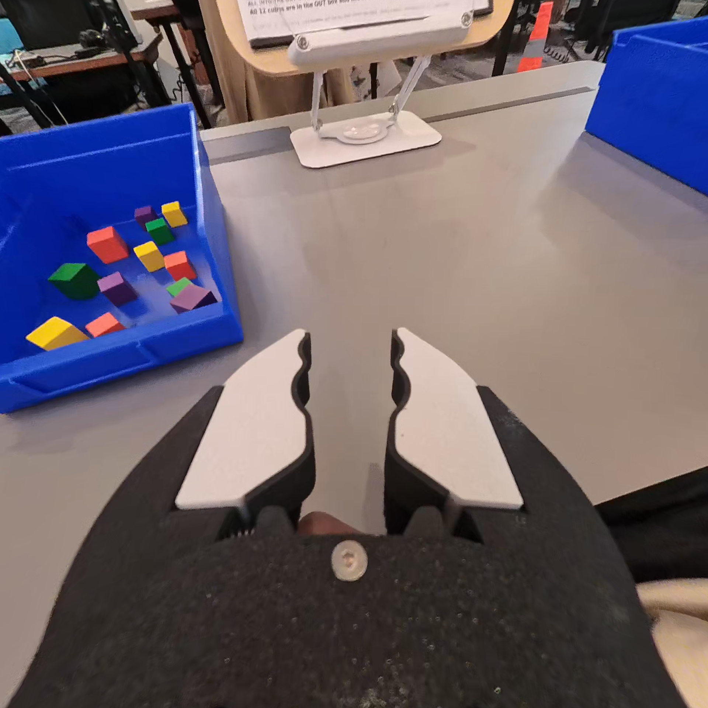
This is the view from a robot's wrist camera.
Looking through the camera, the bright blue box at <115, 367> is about 0.21 m away.
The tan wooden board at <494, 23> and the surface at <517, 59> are 4.41 m apart.
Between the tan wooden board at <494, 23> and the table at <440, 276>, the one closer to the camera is the table.
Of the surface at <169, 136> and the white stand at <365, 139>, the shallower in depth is the surface at <169, 136>.
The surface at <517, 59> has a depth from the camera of 3.28 m.
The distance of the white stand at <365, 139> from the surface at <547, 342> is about 0.43 m.
